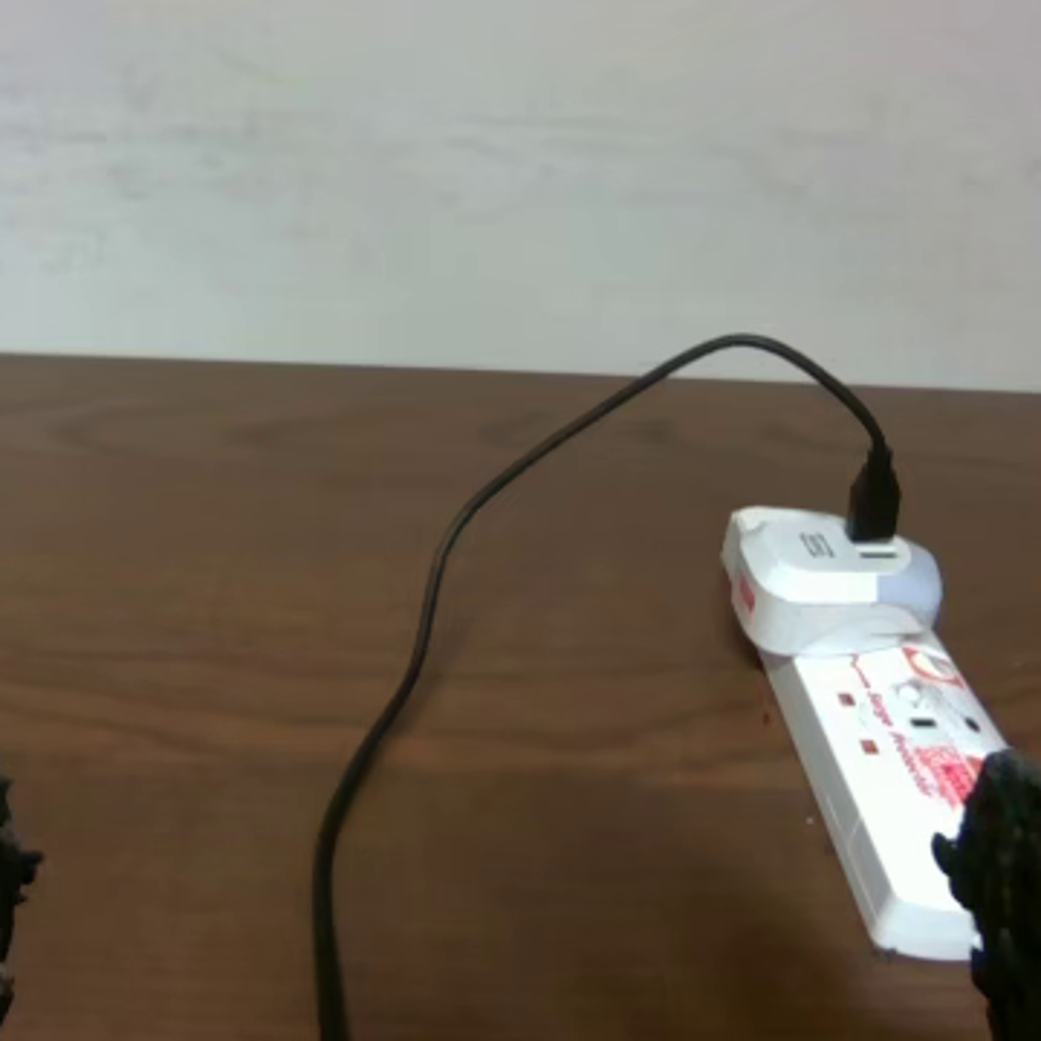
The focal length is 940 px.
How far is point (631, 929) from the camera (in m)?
0.267
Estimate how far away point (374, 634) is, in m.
0.378
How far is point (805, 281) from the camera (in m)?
0.582
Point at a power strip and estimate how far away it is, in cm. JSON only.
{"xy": [892, 727], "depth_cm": 30.2}
